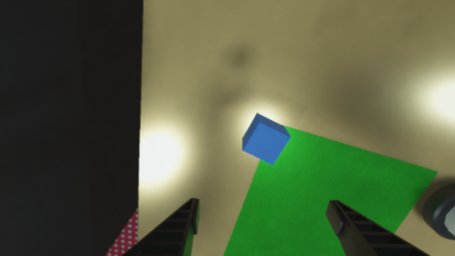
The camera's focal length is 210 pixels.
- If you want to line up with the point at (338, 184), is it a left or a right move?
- Right.
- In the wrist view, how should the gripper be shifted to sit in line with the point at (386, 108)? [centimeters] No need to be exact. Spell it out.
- Right by nineteen centimetres, up by zero centimetres.
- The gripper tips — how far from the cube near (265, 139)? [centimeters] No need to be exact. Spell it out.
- Thirteen centimetres.
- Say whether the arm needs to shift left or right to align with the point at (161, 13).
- Left.
